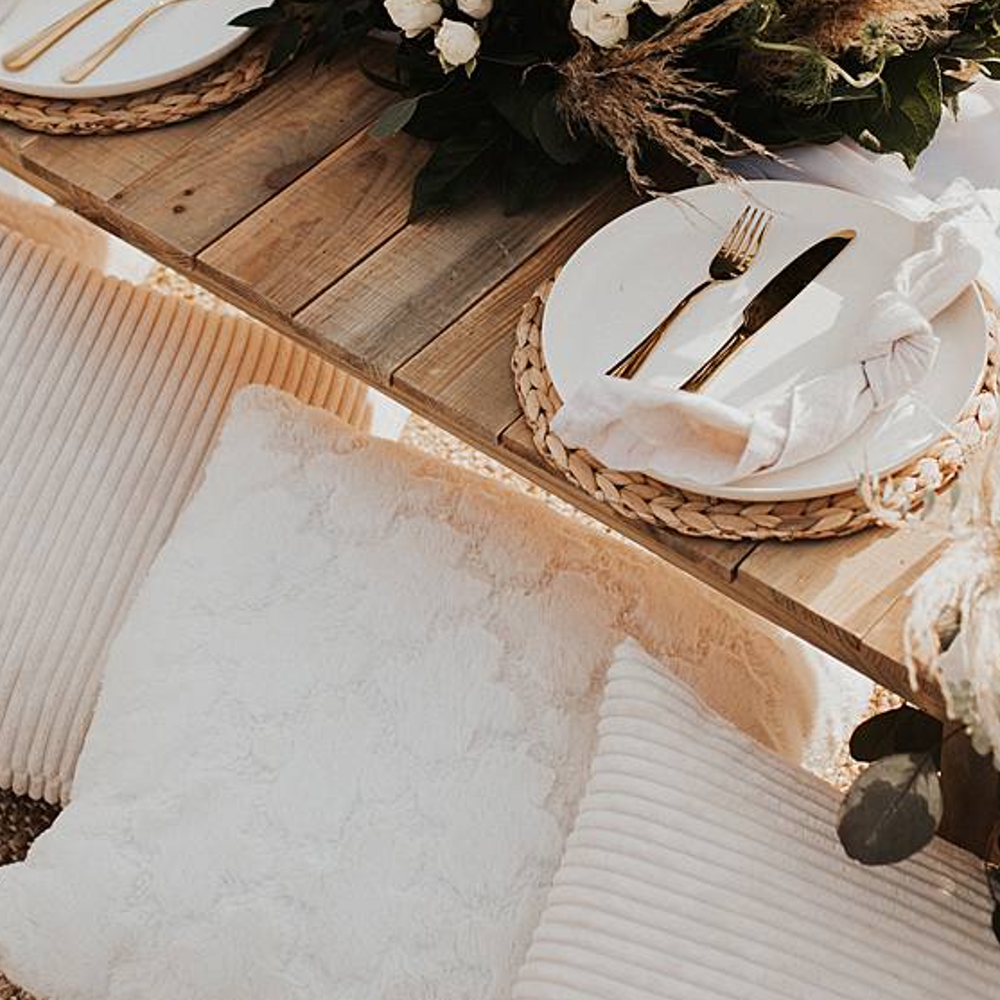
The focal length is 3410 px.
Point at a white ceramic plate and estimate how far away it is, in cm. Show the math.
Location: (790, 343)
Endpoints: (562, 268), (984, 376)
Apparent size = sqrt((984 - 562)^2 + (376 - 268)^2) = 436 px
Physical size ≈ 27.0 cm
Distance from the camera = focal length * physical size / apparent size = 3410 * 27.0 / 436 = 211.2 cm
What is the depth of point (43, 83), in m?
2.306
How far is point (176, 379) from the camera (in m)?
2.364
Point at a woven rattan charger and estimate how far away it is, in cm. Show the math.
Location: (749, 514)
Endpoints: (539, 444), (948, 482)
Apparent size = sqrt((948 - 539)^2 + (482 - 444)^2) = 411 px
Physical size ≈ 24.3 cm
Distance from the camera = focal length * physical size / apparent size = 3410 * 24.3 / 411 = 201.6 cm
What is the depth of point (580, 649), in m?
2.132
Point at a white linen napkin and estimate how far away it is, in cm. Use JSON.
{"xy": [808, 403], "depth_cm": 201.3}
